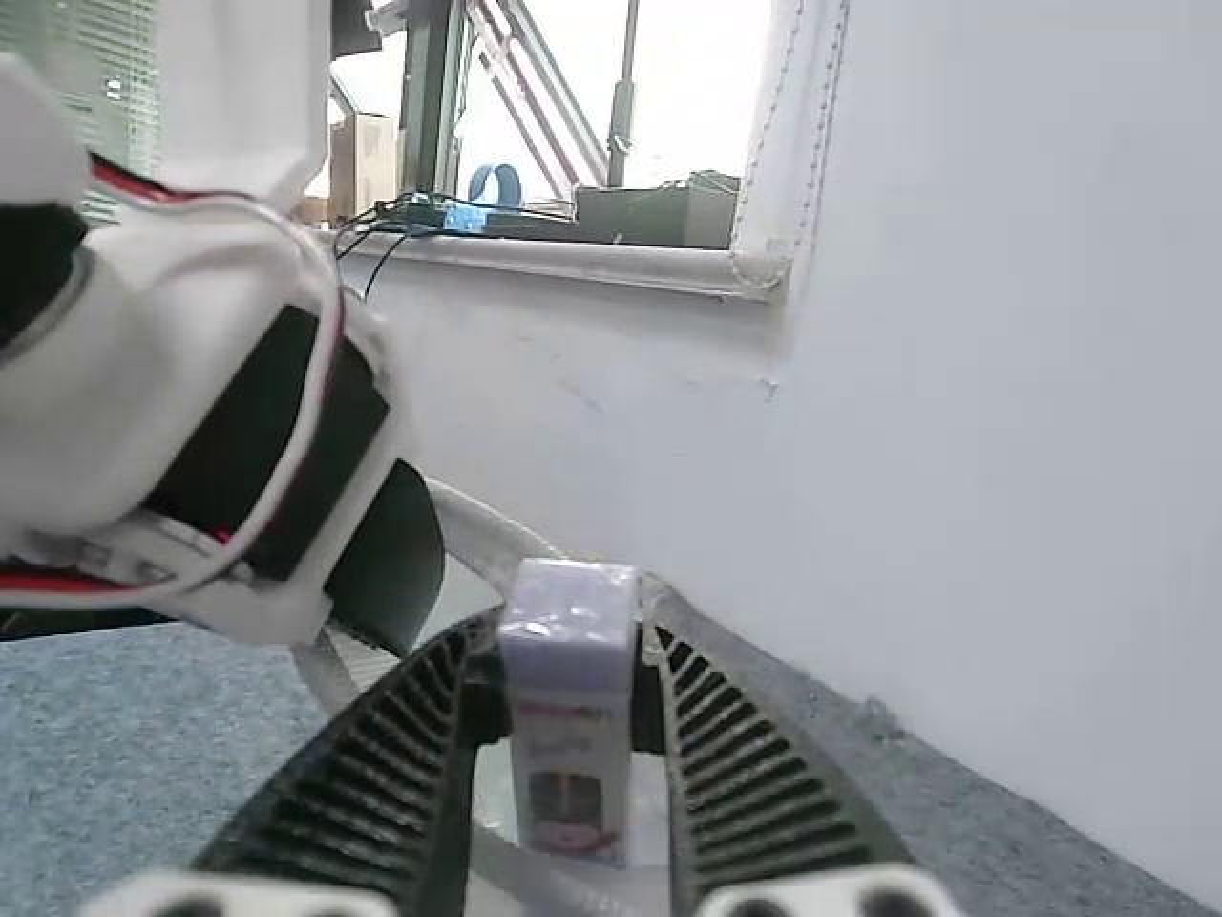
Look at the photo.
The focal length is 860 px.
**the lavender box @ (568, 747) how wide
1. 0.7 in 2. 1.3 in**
1

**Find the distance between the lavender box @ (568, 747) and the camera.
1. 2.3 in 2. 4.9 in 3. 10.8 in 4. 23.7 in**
2

